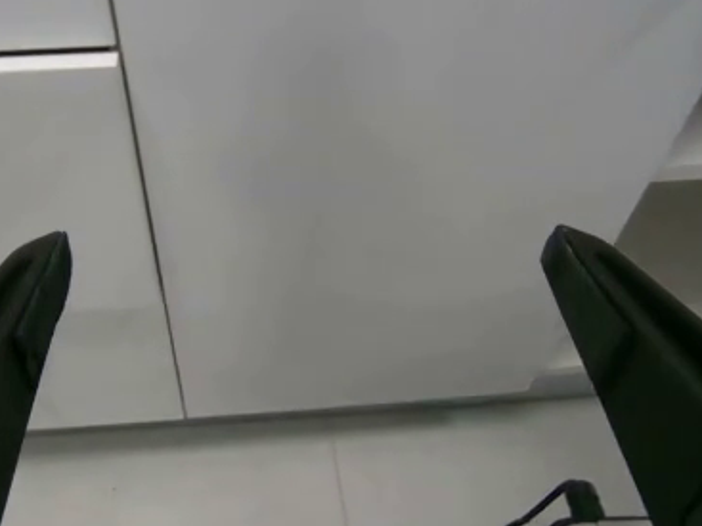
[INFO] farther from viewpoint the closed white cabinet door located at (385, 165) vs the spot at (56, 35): The closed white cabinet door located at (385, 165).
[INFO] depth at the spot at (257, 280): 50.8 centimeters.
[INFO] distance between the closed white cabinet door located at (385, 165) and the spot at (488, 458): 45.6 centimeters.
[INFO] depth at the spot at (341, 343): 59.4 centimeters.
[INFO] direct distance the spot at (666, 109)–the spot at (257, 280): 32.3 centimeters.
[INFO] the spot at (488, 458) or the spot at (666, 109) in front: The spot at (666, 109).
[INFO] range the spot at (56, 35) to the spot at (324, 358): 37.5 centimeters.
